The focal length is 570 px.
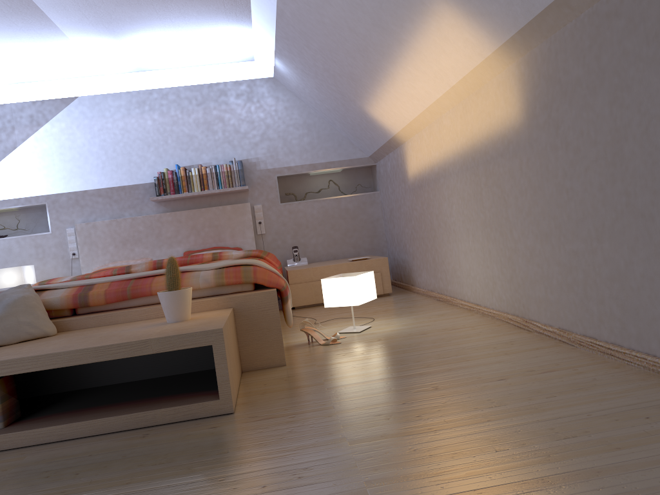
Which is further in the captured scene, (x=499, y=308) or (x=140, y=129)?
(x=140, y=129)

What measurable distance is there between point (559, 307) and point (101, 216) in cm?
444

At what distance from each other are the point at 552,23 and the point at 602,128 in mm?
483

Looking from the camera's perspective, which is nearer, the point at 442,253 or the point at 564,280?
the point at 564,280

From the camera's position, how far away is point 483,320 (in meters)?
3.15

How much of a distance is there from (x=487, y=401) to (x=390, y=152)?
3.58 meters

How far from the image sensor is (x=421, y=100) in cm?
364

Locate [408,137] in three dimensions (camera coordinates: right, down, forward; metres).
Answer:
(0.61, -0.85, 4.42)

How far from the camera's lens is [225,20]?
4.56m

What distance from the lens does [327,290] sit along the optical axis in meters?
3.31

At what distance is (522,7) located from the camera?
7.24ft

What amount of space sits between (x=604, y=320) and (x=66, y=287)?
2.40 metres

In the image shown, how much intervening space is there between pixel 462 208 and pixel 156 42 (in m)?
3.03

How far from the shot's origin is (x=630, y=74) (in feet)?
5.92

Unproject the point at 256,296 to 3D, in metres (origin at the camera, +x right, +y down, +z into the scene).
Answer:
(-0.34, 0.23, 2.66)

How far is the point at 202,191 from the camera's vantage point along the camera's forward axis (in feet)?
17.8

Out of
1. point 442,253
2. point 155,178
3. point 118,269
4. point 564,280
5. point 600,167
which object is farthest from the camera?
point 155,178

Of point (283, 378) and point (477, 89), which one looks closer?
point (283, 378)

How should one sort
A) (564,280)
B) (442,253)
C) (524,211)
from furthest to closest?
1. (442,253)
2. (524,211)
3. (564,280)

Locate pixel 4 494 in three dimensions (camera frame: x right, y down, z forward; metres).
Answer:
(-0.88, 0.67, 1.55)

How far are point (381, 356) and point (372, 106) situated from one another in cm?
236

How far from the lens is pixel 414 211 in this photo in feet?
15.0

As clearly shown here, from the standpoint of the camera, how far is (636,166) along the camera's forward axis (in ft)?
6.02
